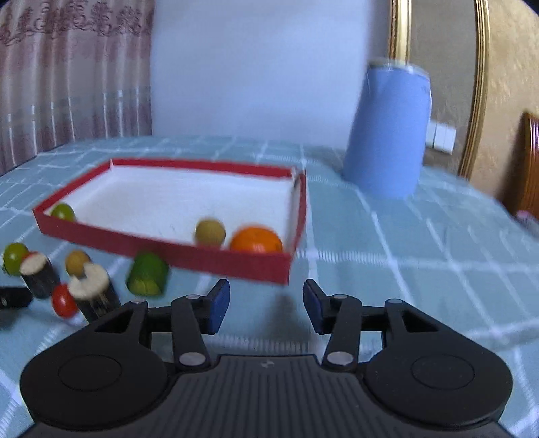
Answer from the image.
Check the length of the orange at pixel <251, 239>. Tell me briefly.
Around 4.0 cm, longest side.
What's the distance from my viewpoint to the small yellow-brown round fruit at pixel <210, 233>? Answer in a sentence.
It's roughly 22.3 cm from the lens.
